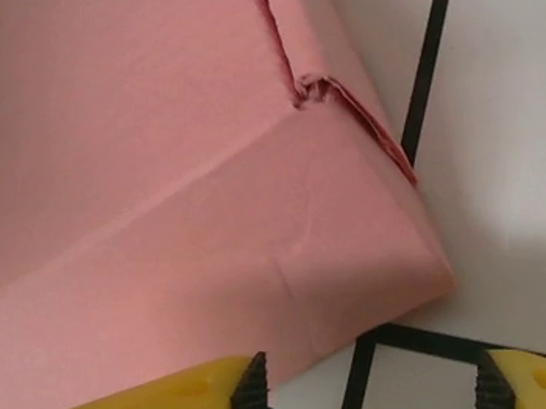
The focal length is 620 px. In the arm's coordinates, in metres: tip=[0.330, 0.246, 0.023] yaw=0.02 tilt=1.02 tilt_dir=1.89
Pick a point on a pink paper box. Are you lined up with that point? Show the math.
Pink paper box: pixel (134, 174)
Where the gripper would land, going straight down: (409, 396)
Error right in the image: about -0.025 m
Error up in the image: about 0.030 m
Image right, in the arm's axes = (cos(yaw), sin(yaw)) = (cos(0.02), sin(0.02)) = (1.000, 0.020)
Image up, in the arm's axes = (-sin(yaw), cos(yaw)) = (-0.020, 1.000)
Move = error right * image right + error up * image up = -0.025 * (1.000, 0.020) + 0.030 * (-0.020, 1.000) = (-0.026, 0.029) m
New position = tip + move = (0.330, 0.246) + (-0.026, 0.029) = (0.304, 0.275) m
Length of the move = sqrt((-0.026)^2 + 0.029^2) = 0.039 m
Lined up (within 0.02 m)? 0.039 >= 0.02, so no
